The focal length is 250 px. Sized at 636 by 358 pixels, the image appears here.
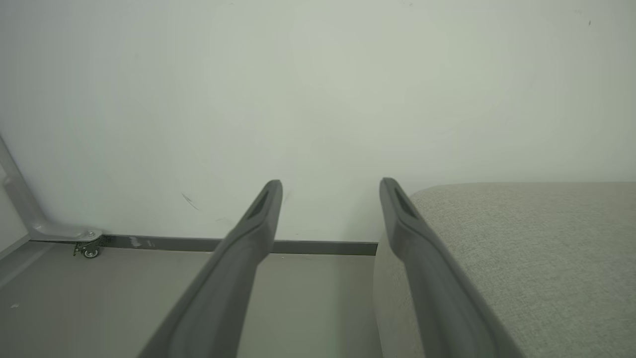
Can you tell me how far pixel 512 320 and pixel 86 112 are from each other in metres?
0.844

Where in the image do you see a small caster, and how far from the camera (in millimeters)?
[90, 251], 704 millimeters

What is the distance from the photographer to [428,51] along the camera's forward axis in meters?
0.457

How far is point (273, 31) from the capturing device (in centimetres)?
45.9

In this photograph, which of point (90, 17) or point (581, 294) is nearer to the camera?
point (581, 294)

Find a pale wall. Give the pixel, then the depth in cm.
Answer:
[318, 89], 50.6 cm

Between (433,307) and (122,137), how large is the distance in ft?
2.443

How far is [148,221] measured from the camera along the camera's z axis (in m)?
0.710

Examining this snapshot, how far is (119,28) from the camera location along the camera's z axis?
1.538ft

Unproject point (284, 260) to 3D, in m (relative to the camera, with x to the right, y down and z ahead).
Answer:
(-0.099, 0.183, 0.726)

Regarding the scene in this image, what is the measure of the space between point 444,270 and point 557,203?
363 mm

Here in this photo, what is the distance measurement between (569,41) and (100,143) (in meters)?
1.028

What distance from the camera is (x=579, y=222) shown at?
27.2 centimetres

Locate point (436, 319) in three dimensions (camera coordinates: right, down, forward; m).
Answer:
(0.030, 0.031, 0.062)

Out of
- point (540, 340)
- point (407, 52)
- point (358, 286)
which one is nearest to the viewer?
point (540, 340)

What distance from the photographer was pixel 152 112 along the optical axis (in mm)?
549

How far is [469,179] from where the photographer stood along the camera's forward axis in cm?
58.8

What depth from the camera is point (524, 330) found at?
18.7cm

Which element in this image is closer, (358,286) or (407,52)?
(407,52)
